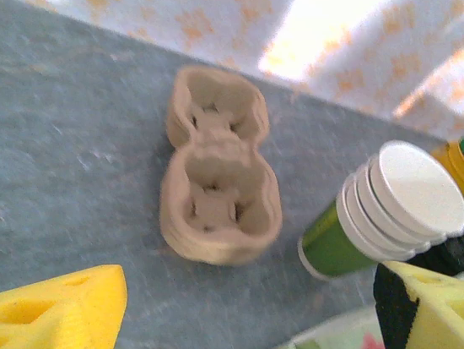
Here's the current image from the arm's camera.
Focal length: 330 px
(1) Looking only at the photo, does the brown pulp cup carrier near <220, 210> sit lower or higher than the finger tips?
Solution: In the photo, the brown pulp cup carrier near <220, 210> appears higher than the finger tips.
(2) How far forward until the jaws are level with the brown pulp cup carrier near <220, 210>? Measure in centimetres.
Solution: 20.6 centimetres from the fingertips.
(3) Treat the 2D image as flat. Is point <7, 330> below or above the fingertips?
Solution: In the 2D image, point <7, 330> is below the fingertips.
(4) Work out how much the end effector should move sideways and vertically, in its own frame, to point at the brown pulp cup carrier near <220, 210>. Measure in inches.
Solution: You'd move 1.1 inches left and 4.8 inches down.
